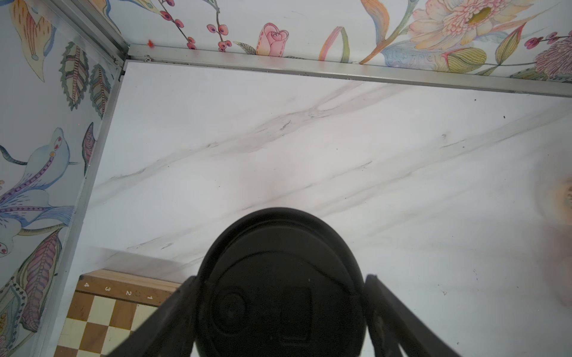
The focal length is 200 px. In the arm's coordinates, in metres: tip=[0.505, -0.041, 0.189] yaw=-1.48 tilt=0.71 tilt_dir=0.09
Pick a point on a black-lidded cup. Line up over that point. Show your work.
Black-lidded cup: at (278, 293)
Where the gripper would land: (283, 287)
Gap right in the picture ≈ -0.003 m
Gap up in the picture ≈ -0.001 m
Picture right, in the arm's axes = (cos(yaw), sin(yaw)) = (cos(-1.48), sin(-1.48)) = (0.091, -0.996)
Picture up, in the arm's axes = (-sin(yaw), cos(yaw)) = (0.996, 0.091)
Move = gap right × picture right + gap up × picture up = -0.003 × (0.091, -0.996) + (-0.001) × (0.996, 0.091) = (-0.001, 0.003) m
Target = tip + move = (0.505, -0.041) + (-0.001, 0.003) = (0.504, -0.038) m
Distance to move = √((-0.001)² + 0.003²) = 0.003 m
Lined up to begin with (within 0.02 m)? 0.003 < 0.02, so yes
